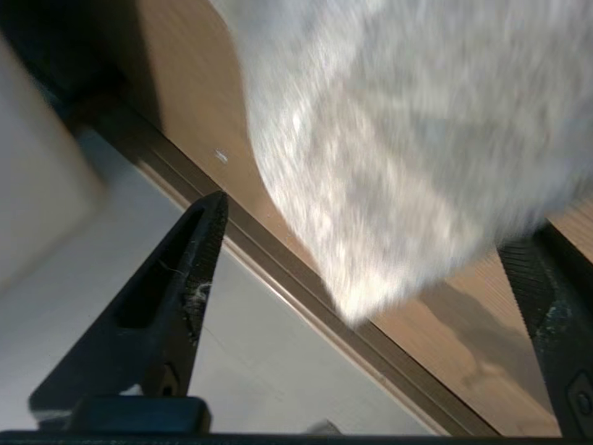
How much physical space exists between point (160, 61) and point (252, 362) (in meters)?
0.465

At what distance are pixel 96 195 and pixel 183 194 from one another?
0.427 ft

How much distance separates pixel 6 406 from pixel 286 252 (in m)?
0.451

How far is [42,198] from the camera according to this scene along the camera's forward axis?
550 millimetres

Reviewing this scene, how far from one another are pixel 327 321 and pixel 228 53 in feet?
1.492

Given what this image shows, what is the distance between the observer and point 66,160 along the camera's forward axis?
20.72 inches

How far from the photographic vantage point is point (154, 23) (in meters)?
0.474

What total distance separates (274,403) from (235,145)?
408 millimetres

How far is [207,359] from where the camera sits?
0.639m

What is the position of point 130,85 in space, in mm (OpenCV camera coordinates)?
(-268, -222, 669)

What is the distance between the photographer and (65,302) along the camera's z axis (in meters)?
0.633

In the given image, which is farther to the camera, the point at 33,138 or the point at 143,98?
the point at 143,98

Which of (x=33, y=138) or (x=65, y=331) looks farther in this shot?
(x=65, y=331)

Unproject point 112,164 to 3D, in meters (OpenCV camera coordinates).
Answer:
(-0.311, -0.099, 0.704)

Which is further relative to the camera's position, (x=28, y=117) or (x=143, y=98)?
(x=143, y=98)

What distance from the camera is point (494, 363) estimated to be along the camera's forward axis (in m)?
0.493

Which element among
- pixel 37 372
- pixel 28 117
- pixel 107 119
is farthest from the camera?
pixel 107 119

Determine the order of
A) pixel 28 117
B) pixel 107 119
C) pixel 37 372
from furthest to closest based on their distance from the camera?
pixel 107 119
pixel 37 372
pixel 28 117

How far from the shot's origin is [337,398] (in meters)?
0.659

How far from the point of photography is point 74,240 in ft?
2.169

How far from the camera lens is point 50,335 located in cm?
61.6

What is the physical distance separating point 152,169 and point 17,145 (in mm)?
268

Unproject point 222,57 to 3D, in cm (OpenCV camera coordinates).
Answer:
(-7.6, -16.9, 41.7)
